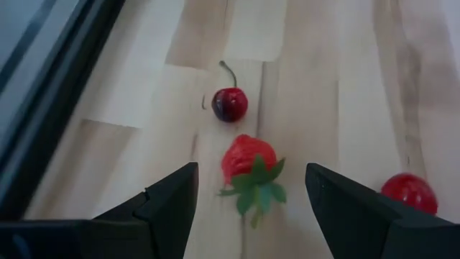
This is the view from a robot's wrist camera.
- Splitting the image with a vertical line between the small strawberry at (x=251, y=167) and the red cherry at (x=406, y=188), is the red cherry at (x=406, y=188) in the right or left part?
- right
- Which direction, right or left in the image, do you nudge the small strawberry at (x=251, y=167) to move it nearer the red cherry at (x=406, y=188)?
- right
